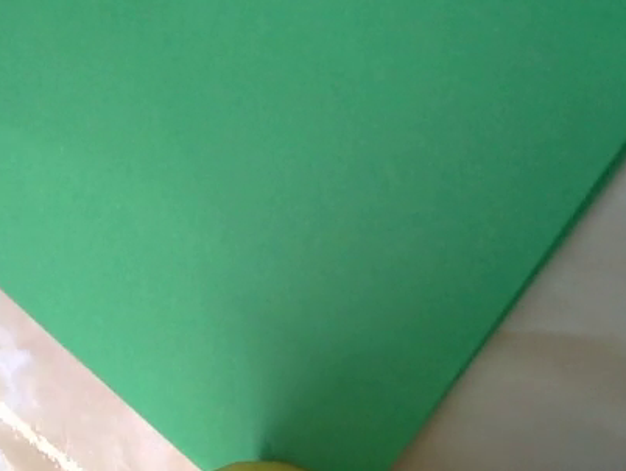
Checking: how far is point 184,97 from my camera right now, in cm? 7.9 centimetres
Compute the depth of point 321,47 in camera coordinates. (Unit: cm) 6.8 centimetres
Which one is closer to the lens, point 578,347 or point 218,435, in this image? point 578,347
At what distance from the camera does point 265,314 appear, in cm? 8.2 centimetres
What's the z-distance of point 542,312 from the camera, in cm? 6.5 centimetres
So how far away from us is point 148,347 in this picture, in cm? 9.5 centimetres
